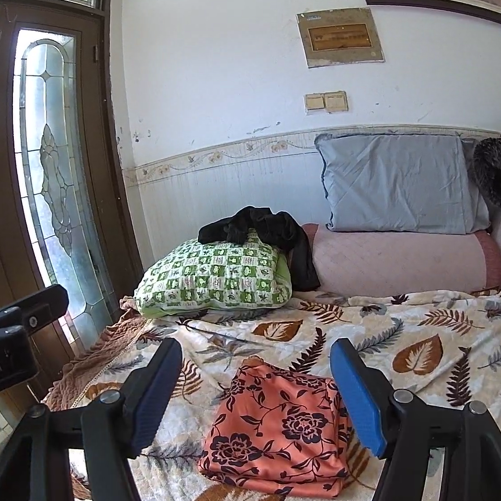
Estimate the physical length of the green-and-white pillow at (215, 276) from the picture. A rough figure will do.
~51 centimeters
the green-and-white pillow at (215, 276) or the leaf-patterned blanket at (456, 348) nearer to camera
The leaf-patterned blanket
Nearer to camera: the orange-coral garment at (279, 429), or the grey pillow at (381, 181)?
The orange-coral garment
